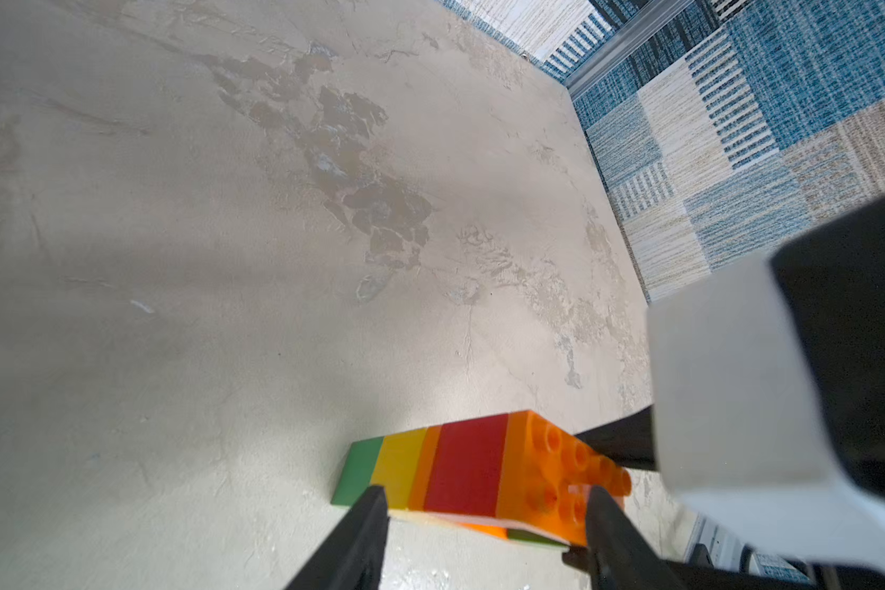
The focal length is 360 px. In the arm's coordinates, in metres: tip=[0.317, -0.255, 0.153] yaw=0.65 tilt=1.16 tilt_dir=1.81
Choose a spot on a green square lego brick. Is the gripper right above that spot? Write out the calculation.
Green square lego brick: at (355, 476)
Spot straight below the gripper: (308, 514)
Gap right in the image ~ 0.011 m
Gap up in the image ~ 0.015 m
Image right, in the arm's axes = (cos(yaw), sin(yaw)) = (cos(0.65), sin(0.65)) = (0.796, 0.605)
Image up, in the arm's axes = (-sin(yaw), cos(yaw)) = (-0.605, 0.796)
Move = gap right * image right + gap up * image up = 0.011 * (0.796, 0.605) + 0.015 * (-0.605, 0.796) = (0.000, 0.019) m
Goal = tip + move = (0.317, -0.255) + (0.000, 0.019) = (0.317, -0.236) m
Distance to move = sqrt(0.000**2 + 0.019**2) = 0.019 m
Lined up (within 0.02 m)? 0.019 < 0.02, so yes
